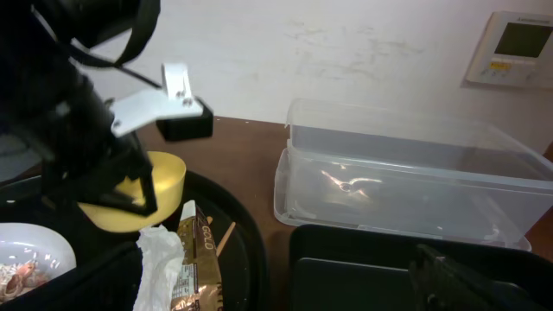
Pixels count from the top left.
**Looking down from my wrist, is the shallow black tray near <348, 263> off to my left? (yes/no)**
no

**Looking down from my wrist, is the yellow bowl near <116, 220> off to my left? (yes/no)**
yes

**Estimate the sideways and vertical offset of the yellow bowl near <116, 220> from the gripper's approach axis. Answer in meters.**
To line the gripper up with the yellow bowl near <116, 220> in its own frame, it should move 0.150 meters to the left and 0.096 meters down.

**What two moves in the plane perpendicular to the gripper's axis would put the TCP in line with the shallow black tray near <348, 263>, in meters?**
Aligning the claw with the shallow black tray near <348, 263> in the tool frame takes 0.080 meters to the right and 0.163 meters down.

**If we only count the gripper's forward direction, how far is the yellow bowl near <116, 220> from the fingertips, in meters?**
Ignoring sideways offset, the yellow bowl near <116, 220> is ahead of the fingertips along the gripper's pointing direction by 0.141 meters.

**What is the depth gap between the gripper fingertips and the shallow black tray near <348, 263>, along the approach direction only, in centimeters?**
The forward offset of the shallow black tray near <348, 263> from the gripper's fingertips along the gripper's axis is 15.7 centimeters.

